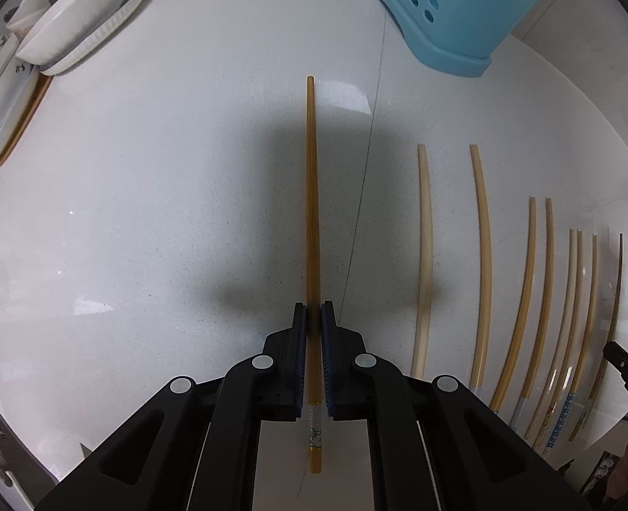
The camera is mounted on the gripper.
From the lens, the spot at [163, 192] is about 13.9 cm away.
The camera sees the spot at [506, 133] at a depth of 15.4 cm.
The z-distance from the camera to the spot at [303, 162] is 14.6 cm.
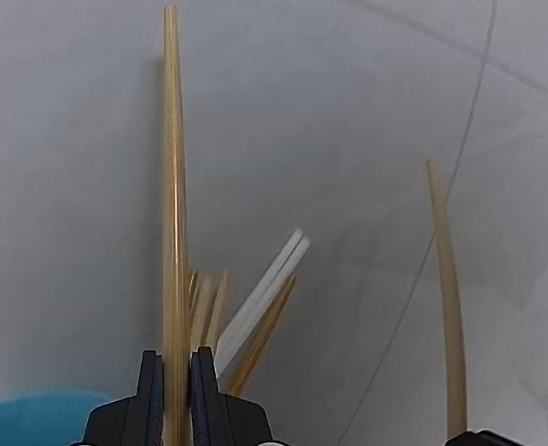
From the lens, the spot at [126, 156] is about 16.8 cm away.
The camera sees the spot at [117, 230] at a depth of 17.9 cm.
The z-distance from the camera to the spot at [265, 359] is 22.7 cm.
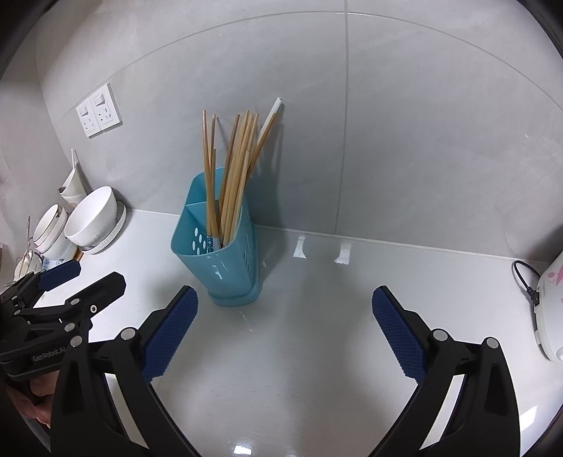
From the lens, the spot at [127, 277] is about 34.8 cm away.
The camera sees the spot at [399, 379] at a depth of 21.0 cm.
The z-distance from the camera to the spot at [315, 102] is 21.8 cm.
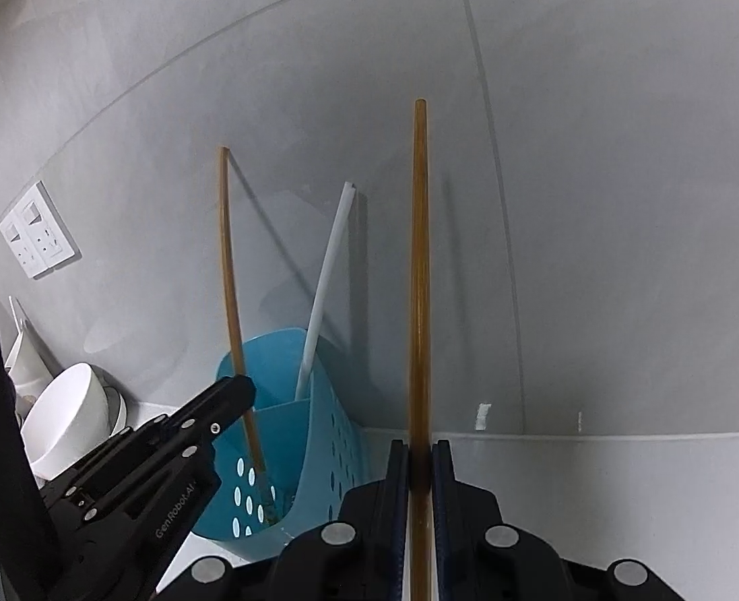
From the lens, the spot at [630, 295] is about 20.5 cm away.
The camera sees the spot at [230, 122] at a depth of 21.5 cm.
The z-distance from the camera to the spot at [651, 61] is 12.9 cm.
